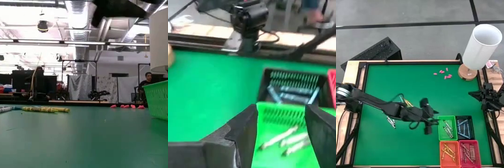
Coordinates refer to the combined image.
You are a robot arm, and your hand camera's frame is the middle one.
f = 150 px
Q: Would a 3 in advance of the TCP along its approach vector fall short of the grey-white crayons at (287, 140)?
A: Yes
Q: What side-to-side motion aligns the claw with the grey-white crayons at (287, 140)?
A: 0.027 m right, roughly.
